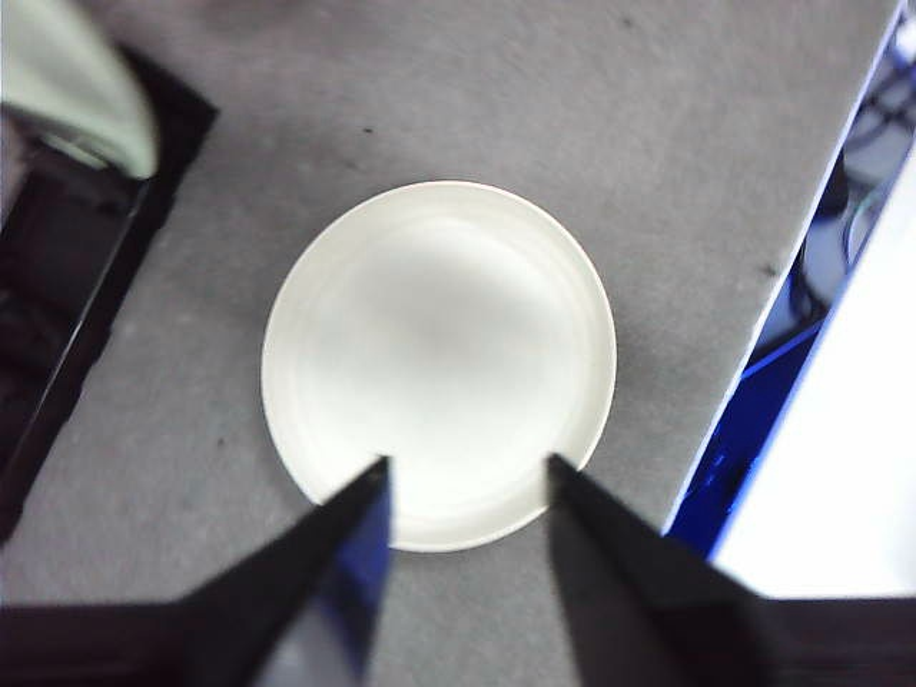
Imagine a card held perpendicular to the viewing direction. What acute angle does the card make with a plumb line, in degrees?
71°

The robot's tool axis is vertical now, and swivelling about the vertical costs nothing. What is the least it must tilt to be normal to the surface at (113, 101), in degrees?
57°

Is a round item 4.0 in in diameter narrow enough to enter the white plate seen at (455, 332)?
Yes

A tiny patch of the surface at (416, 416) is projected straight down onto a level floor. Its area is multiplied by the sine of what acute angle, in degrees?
89°

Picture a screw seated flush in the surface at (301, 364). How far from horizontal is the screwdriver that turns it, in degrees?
69°

